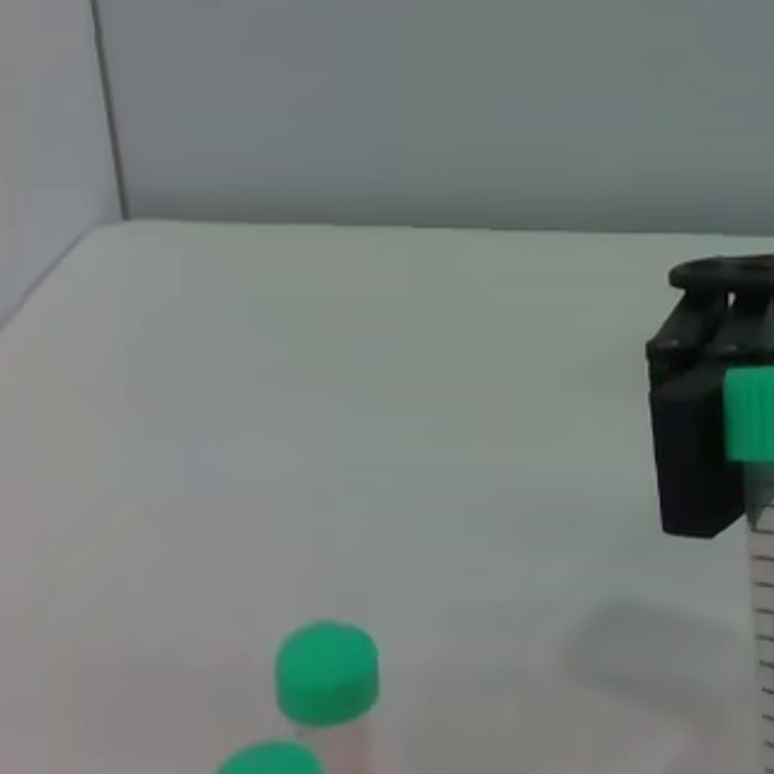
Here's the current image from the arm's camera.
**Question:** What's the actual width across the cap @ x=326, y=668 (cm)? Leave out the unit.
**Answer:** 2.0

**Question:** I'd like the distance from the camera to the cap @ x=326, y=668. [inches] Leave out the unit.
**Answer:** 11.7

